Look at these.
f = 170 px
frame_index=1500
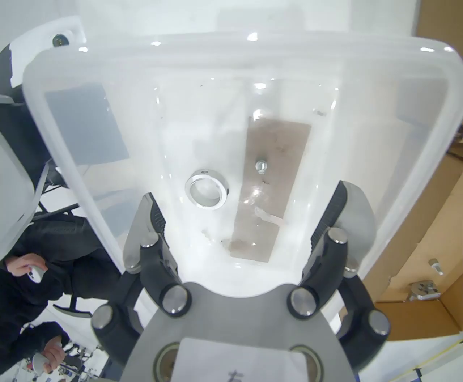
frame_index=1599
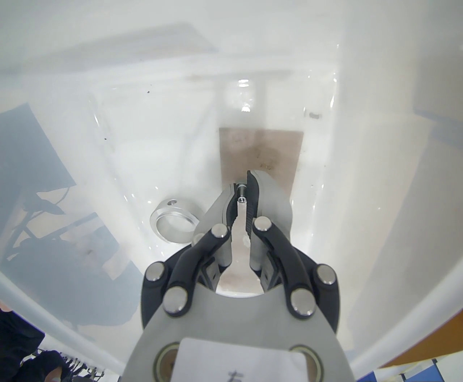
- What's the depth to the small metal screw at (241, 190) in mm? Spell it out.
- one hundred twenty-five millimetres
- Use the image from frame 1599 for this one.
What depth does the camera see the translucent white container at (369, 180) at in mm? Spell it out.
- one hundred forty-two millimetres
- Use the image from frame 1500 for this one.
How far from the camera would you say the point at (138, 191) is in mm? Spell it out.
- two hundred twenty-three millimetres
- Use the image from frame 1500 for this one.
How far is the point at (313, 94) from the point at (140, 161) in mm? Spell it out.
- one hundred ninety-six millimetres
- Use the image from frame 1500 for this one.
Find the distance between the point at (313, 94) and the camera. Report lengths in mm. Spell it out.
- one hundred fifty-one millimetres
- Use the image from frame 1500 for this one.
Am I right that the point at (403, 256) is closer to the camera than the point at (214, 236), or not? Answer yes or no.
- yes
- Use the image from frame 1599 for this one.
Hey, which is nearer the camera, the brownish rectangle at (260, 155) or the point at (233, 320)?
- the point at (233, 320)
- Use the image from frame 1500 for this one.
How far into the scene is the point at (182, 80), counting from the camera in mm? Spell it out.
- one hundred fifty-three millimetres
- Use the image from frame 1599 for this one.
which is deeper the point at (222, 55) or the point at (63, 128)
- the point at (63, 128)
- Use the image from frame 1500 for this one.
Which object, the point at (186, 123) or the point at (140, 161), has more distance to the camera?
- the point at (140, 161)
